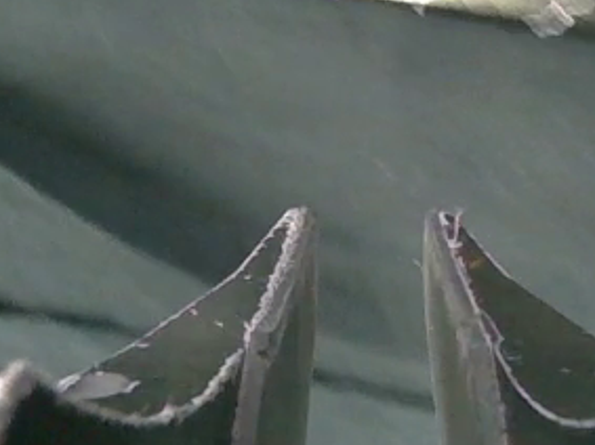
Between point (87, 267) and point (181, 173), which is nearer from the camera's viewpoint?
point (181, 173)

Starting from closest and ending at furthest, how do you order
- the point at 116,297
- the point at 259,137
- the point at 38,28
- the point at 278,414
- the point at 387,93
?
the point at 278,414 → the point at 387,93 → the point at 259,137 → the point at 38,28 → the point at 116,297

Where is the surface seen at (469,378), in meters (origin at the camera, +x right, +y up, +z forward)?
(0.018, -0.016, 0.085)

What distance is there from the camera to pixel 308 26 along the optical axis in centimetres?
22.6

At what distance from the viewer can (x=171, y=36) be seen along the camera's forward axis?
246 millimetres

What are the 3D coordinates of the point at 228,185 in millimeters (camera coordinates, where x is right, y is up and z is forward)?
(-21, 12, 259)

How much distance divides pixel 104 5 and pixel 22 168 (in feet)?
0.231

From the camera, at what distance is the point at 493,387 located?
76 mm

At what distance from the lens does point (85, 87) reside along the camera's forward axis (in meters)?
0.268

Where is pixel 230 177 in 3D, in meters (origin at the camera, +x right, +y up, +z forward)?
(-0.020, 0.014, 0.257)

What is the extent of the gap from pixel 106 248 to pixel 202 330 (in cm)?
20.2

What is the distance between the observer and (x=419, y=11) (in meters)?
0.211

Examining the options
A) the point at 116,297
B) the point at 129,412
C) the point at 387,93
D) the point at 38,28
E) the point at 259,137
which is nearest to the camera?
the point at 129,412

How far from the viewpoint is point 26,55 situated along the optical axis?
0.274m

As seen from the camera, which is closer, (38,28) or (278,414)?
(278,414)

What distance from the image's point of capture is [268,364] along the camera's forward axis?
90mm

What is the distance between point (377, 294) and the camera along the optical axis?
250 millimetres

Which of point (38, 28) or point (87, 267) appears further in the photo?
point (87, 267)

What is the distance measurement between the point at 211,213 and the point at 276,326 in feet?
0.559

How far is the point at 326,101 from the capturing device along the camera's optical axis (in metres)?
0.232

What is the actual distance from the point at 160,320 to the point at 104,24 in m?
0.102

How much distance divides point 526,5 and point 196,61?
0.100 metres

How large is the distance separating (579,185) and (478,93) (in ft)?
0.117
